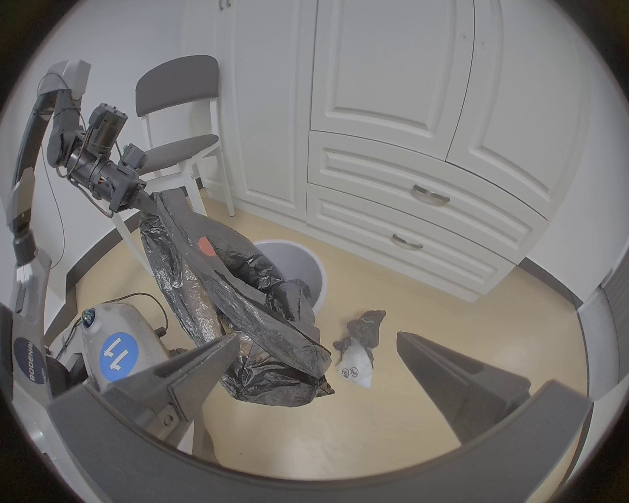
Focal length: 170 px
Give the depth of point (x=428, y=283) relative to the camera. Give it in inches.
Its depth is about 23.8 inches.
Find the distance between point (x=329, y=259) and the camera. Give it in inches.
27.2 inches, roughly.
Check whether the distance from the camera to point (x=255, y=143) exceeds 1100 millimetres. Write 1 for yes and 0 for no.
0
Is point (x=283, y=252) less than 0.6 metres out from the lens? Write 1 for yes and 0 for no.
1
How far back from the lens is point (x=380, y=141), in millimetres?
Point (x=380, y=141) sits about 397 millimetres away.
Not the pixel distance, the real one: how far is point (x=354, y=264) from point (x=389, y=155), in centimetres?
Somewhere around 41.8 centimetres.
